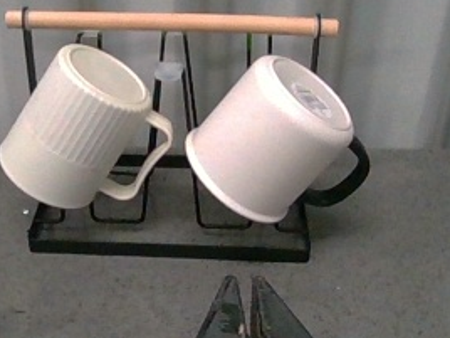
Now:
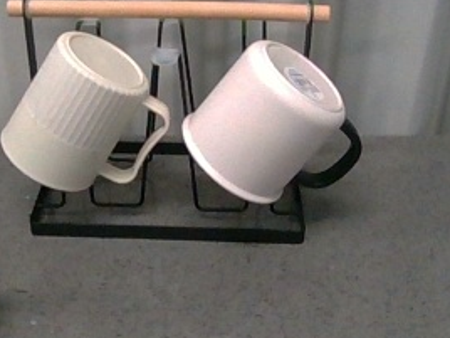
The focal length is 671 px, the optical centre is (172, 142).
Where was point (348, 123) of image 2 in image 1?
[356, 141]
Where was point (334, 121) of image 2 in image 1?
[342, 140]
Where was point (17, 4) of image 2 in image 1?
[16, 15]
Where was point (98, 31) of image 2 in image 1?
[99, 43]
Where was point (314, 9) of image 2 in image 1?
[322, 23]
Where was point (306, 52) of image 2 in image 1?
[313, 67]
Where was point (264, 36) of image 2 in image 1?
[270, 49]
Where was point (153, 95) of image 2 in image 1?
[155, 109]
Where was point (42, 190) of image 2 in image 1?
[41, 206]
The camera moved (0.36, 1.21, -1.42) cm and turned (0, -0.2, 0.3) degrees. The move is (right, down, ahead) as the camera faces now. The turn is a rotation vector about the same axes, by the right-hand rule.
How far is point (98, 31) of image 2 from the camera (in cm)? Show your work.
Same point in image 1: (99, 43)
Lens distortion: small
Corrected for the turn = (99, 43) rotated by (0, 0.2, -0.3) degrees = (101, 43)
Shift in y = 43 − 31 = 12 px
Pixels from centre = 43 − 142 = -99 px
Depth = (focal length × move down − pixels from centre × move ahead) ÷ shift = (671 × 1.21 − (-99) × (-1.42)) ÷ 12 = (811.91 − 140.58) ÷ 12 = 671.33 ÷ 12 = 55.9 cm
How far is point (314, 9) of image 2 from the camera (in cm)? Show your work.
Same point in image 1: (322, 23)
Lens distortion: small
Corrected for the turn = (322, 23) rotated by (0, 0.2, -0.3) degrees = (324, 22)
Shift in y = 22 − 9 = 13 px
Pixels from centre = 22 − 142 = -120 px
Depth = (focal length × move down − pixels from centre × move ahead) ÷ shift = (671 × 1.21 − (-120) × (-1.42)) ÷ 13 = (811.91 − 170.4) ÷ 13 = 641.51 ÷ 13 = 49.3 cm
